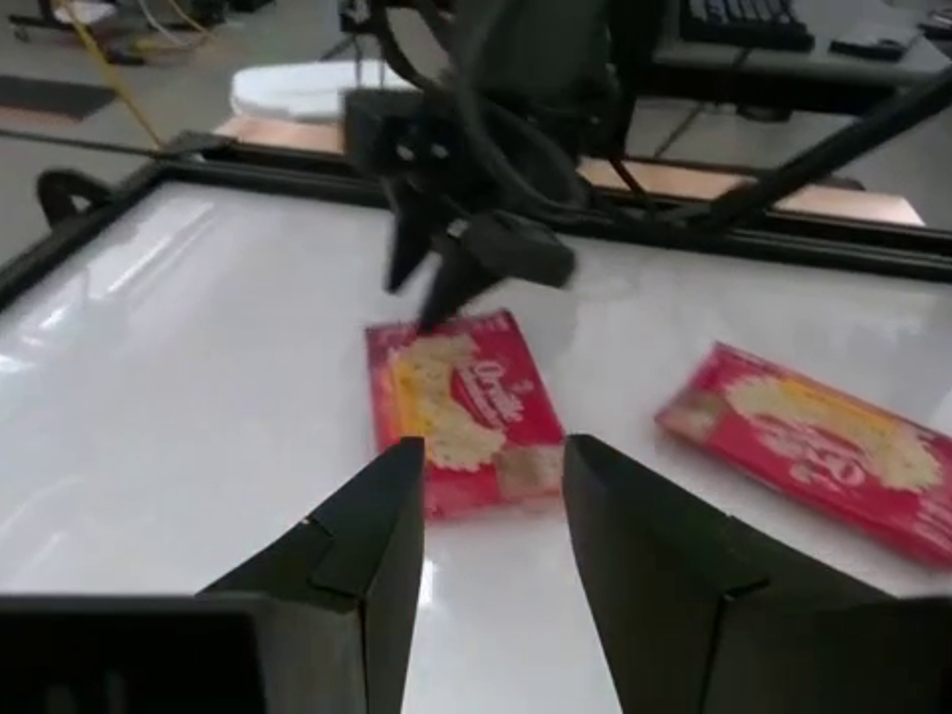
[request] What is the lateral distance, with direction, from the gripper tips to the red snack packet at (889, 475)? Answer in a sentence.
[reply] Centering the tool tip on the red snack packet at (889, 475) calls for a sideways translation of 23.3 cm to the right.
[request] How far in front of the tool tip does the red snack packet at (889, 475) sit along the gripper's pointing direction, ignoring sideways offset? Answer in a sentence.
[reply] The approach-axis offset between the TCP and the red snack packet at (889, 475) is 20.6 cm.
